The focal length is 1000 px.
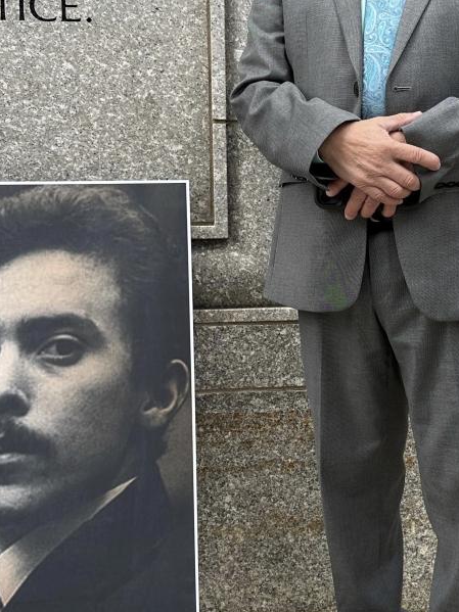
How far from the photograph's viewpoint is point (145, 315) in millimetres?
2957

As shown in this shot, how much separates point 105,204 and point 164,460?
0.76 metres

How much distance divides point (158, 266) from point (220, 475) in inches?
27.7

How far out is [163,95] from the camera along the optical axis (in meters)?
3.11

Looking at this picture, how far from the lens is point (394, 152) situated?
2018mm

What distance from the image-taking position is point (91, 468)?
292cm

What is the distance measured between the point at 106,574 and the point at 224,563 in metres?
0.45

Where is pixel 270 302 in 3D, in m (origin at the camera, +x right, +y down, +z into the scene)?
(0.13, -0.01, 3.21)

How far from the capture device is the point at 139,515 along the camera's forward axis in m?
2.95

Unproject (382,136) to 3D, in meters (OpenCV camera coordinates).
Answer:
(0.31, -0.35, 2.02)

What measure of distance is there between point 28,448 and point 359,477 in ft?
3.20

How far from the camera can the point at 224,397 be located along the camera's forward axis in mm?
3154

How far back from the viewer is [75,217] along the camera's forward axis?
2941 mm

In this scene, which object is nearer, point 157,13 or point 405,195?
point 405,195

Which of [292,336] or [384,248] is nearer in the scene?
[384,248]

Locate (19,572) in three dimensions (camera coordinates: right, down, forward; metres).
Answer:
(-0.57, 0.73, 2.89)

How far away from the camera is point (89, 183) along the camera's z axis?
295cm

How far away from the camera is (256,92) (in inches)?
90.3

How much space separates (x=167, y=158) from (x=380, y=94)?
1080 mm

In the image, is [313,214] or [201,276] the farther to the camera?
[201,276]

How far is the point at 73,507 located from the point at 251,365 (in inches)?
26.6
